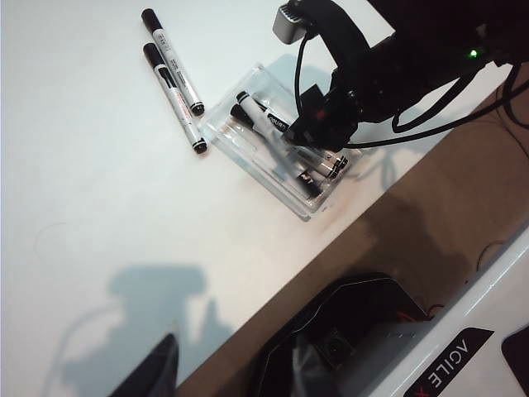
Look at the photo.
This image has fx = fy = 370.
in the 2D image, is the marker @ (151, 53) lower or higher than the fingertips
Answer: Higher.
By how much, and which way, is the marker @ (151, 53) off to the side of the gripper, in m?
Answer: 0.13 metres to the left.
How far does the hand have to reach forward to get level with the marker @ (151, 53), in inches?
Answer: ~16 inches.
